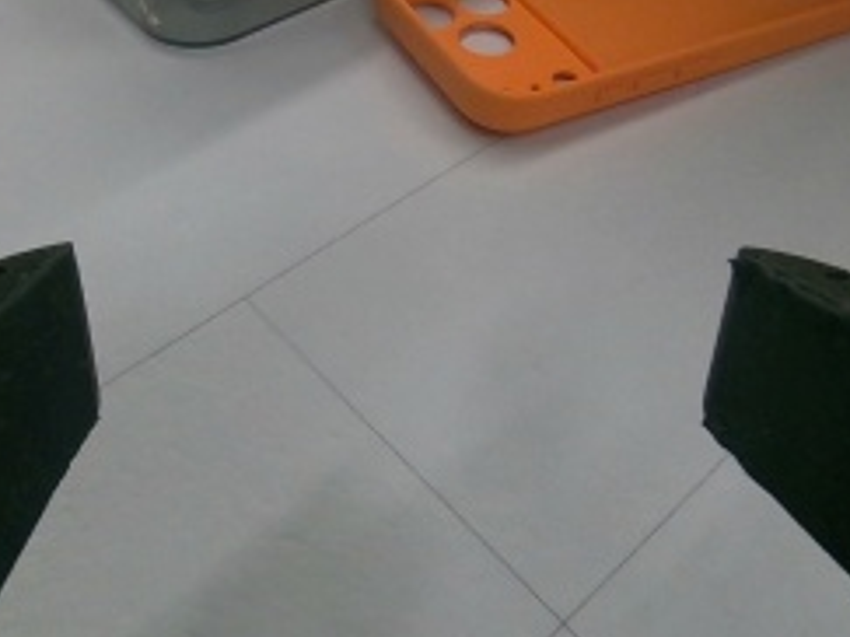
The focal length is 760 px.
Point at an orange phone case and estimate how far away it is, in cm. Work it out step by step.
Pixel: (554, 26)
Edges: (393, 33), (837, 33)
Span in pixels = 837 − 393 = 444 px
Physical span ≈ 13.1 cm
Depth = focal length × physical span ÷ span in pixels = 760 × 13.1 ÷ 444 = 22.4 cm
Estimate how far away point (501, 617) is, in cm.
12.8
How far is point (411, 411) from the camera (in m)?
0.151
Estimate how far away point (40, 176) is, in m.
0.189
